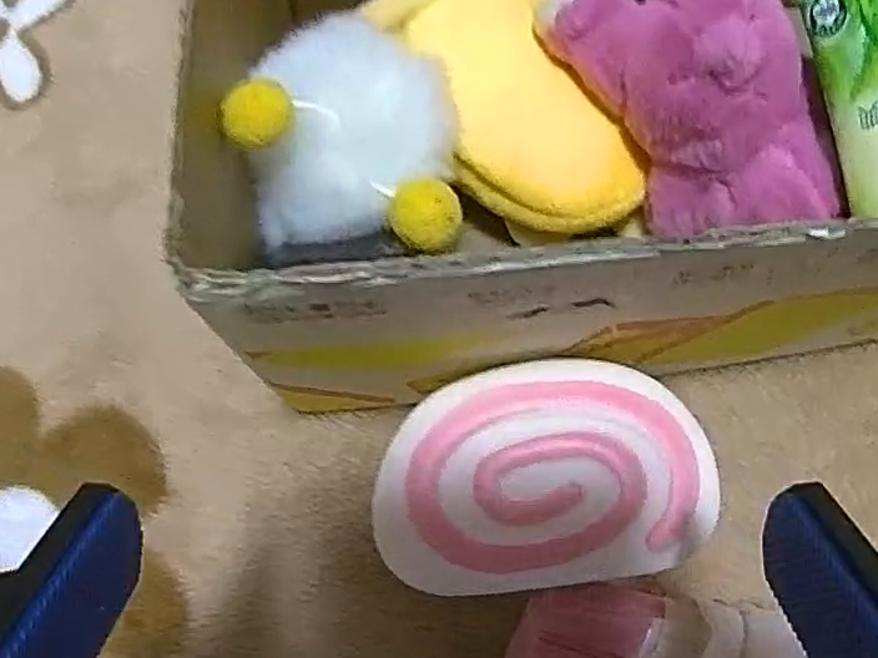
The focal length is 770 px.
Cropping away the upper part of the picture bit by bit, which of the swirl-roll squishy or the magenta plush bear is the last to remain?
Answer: The swirl-roll squishy
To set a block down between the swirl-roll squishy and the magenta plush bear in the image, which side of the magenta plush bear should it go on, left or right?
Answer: Left
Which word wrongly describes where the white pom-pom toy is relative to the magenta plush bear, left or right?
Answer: Right
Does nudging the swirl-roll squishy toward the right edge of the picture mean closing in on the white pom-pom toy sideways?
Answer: No
